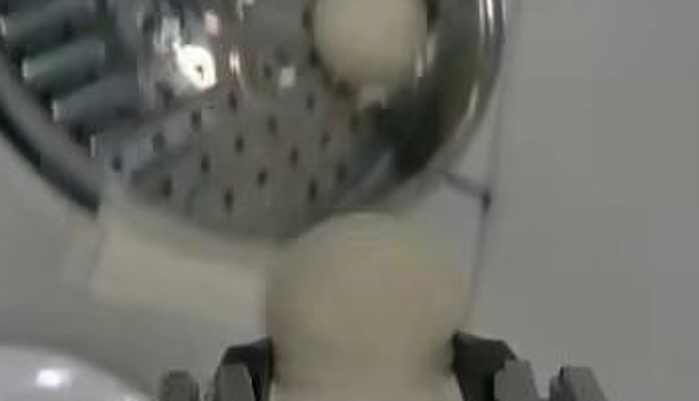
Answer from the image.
Input: Give me the direct distance from the surface at (146, 65) to the surface at (504, 77). Reply in plain English.
Output: The segment joining the surface at (146, 65) and the surface at (504, 77) has a length of 42.1 centimeters.
Input: which is deeper the surface at (623, 242) or the surface at (504, 77)
Reply in plain English.
Output: Of the two, the surface at (623, 242) and the surface at (504, 77), the farther is the surface at (504, 77).
Input: What's the range from the camera to the surface at (605, 15)? Reply in plain English.
Output: The distance between the lens and the surface at (605, 15) is 60.3 centimeters.
Input: What distance separates the surface at (693, 194) from the camera? Reply in plain English.
Output: From where the picture was taken, the surface at (693, 194) is about 47.7 centimeters away.
Input: Give the 3D distance separating the surface at (605, 15) and the surface at (693, 186). Reply in plain English.
Output: A straight line from the surface at (605, 15) to the surface at (693, 186) would be 20.1 centimeters long.
Input: Tell me the distance from the viewpoint to the surface at (693, 186). Reply in plain English.
Output: Seen from the camera, the surface at (693, 186) lies at a depth of 47.8 centimeters.
